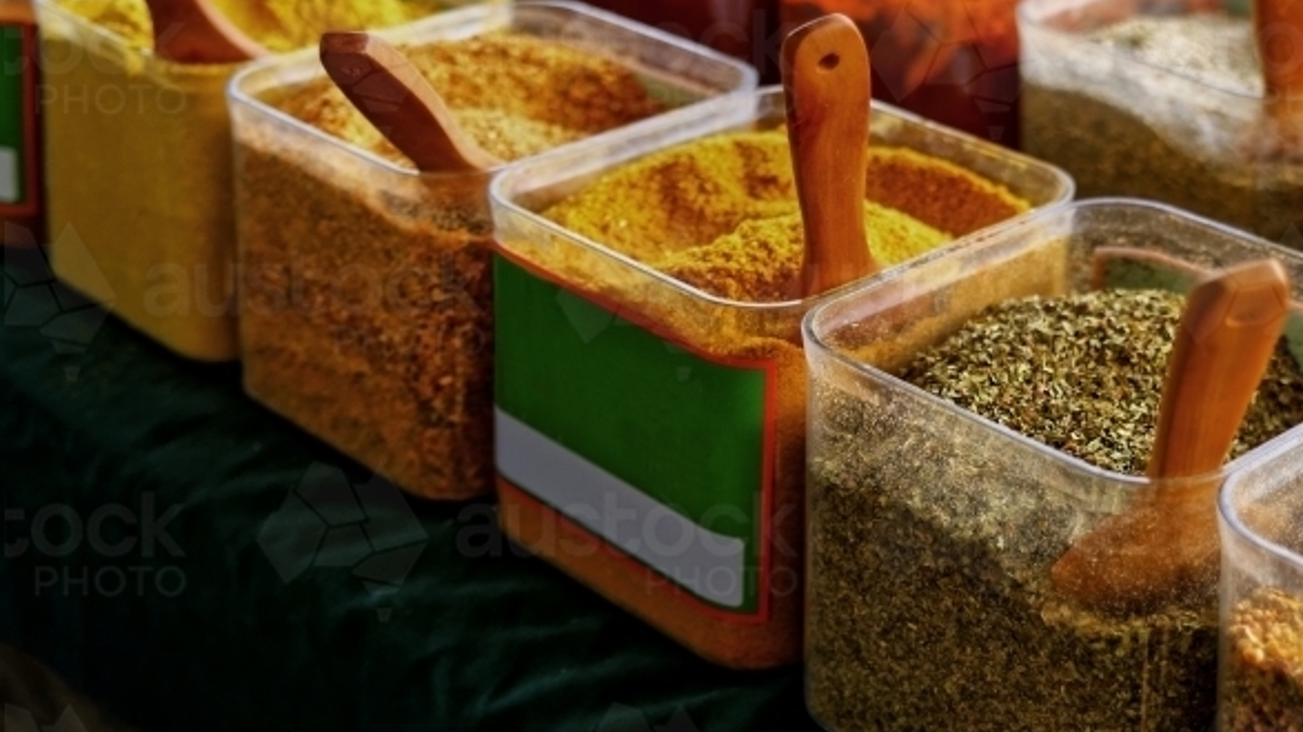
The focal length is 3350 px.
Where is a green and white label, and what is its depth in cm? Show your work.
Pixel: (631, 438)
Edges: (493, 296), (764, 566)
Span in pixels = √((764 − 493)² + (566 − 296)²) = 383 px
Physical span ≈ 13.2 cm
Depth = focal length × physical span ÷ span in pixels = 3350 × 13.2 ÷ 383 = 115.5 cm
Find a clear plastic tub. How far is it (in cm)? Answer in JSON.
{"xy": [997, 535], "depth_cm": 103.5}
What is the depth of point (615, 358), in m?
1.144
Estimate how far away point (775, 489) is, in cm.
112.2
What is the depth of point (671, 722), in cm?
115.9
